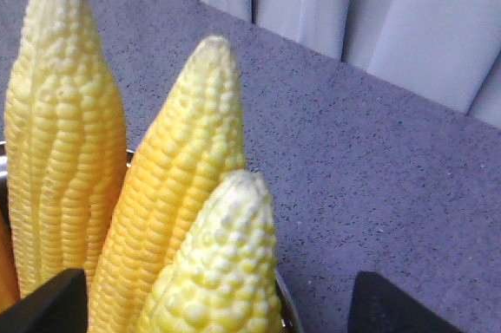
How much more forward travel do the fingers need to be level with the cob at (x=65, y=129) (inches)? 1.8in.
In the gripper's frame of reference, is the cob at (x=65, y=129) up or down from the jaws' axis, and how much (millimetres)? Up: 39mm.
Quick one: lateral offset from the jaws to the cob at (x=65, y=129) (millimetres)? Left: 53mm.
